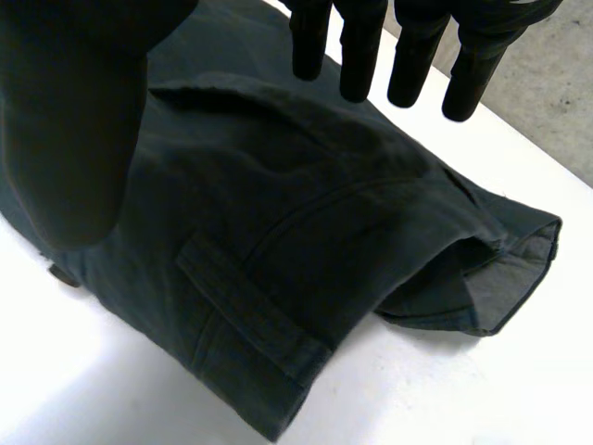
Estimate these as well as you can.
[request] For the log: distance between point x=534, y=59 and point x=569, y=144, in cm?
[reply] 15.5
[request] For the log: distance between point x=592, y=146 and point x=573, y=128, in cm?
[reply] 4.3
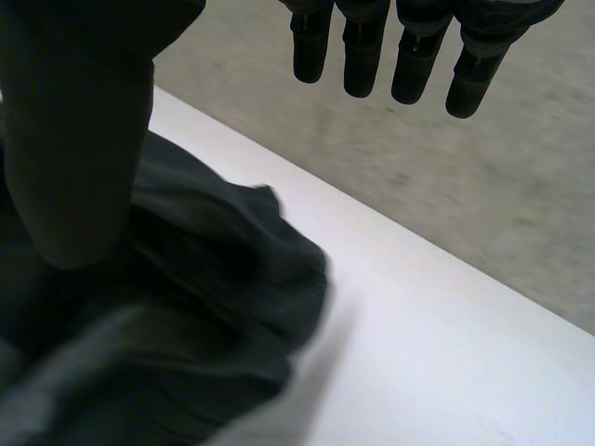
[request] For the log: distance between point x=557, y=146 and point x=558, y=159, in cm?
[reply] 2.0
[request] For the log: distance between point x=545, y=291 and point x=453, y=203, in cm?
[reply] 21.9
